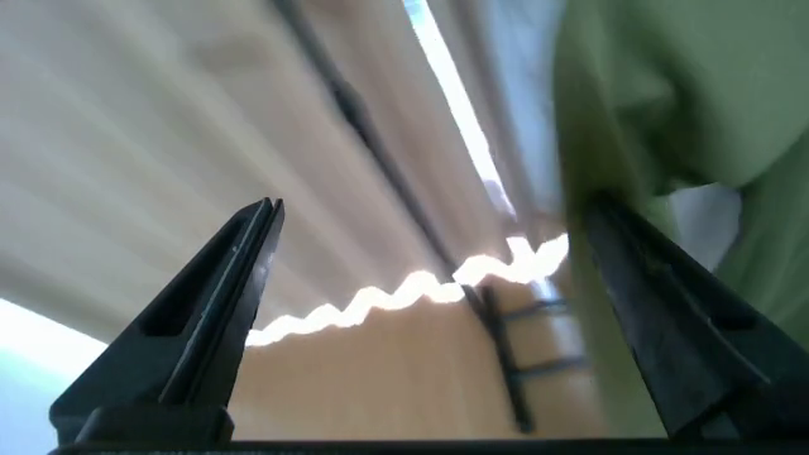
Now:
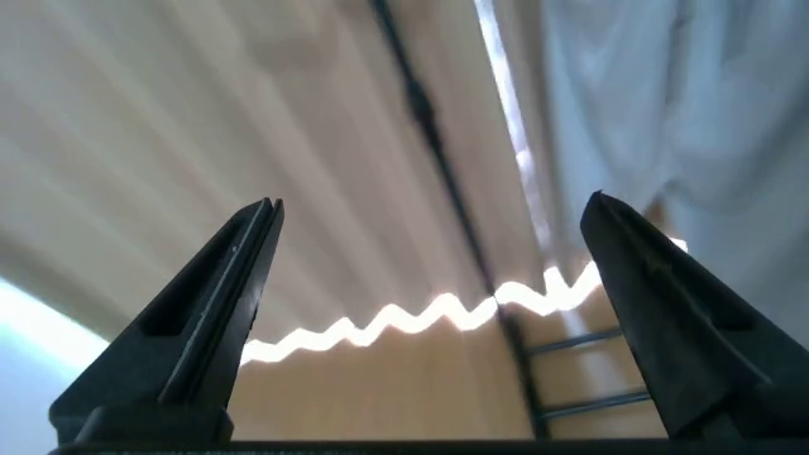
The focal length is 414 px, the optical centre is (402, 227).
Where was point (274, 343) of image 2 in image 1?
[261, 329]
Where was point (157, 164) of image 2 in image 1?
[118, 175]
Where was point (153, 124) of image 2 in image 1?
[106, 137]
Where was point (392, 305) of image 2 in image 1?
[368, 286]
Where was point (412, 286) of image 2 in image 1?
[386, 268]
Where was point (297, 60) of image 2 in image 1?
[235, 63]
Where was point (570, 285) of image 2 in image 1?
[535, 251]
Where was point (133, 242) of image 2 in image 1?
[109, 250]
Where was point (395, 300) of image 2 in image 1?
[371, 281]
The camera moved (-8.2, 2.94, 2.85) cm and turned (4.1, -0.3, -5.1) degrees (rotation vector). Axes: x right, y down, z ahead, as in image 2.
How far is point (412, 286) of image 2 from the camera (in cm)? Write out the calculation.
In image 1: (386, 268)
Lens distortion: small
Corrected for the turn = (386, 268) rotated by (-4.1, 0.3, 5.1) degrees = (383, 297)
Shift in x = 383 - 412 = -29 px
Pixels from centre = 383 - 402 = -19 px
Depth = (focal length * move right - pixels from centre * move ahead) / shift = (414 * (-8.2) - (-19) * 2.85) / (-29) = (-3394.8 - (-54.15)) / (-29) = -3340.65 / (-29) = 115.2 cm
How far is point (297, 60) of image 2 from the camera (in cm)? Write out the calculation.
In image 1: (235, 63)
Lens distortion: small
Corrected for the turn = (235, 63) rotated by (-4.1, 0.3, 5.1) degrees = (255, 83)
Shift in x = 255 - 297 = -42 px
Pixels from centre = 255 - 402 = -147 px
Depth = (focal length * move right - pixels from centre * move ahead) / shift = (414 * (-8.2) - (-147) * 2.85) / (-42) = (-3394.8 - (-418.95)) / (-42) = -2975.85 / (-42) = 70.9 cm
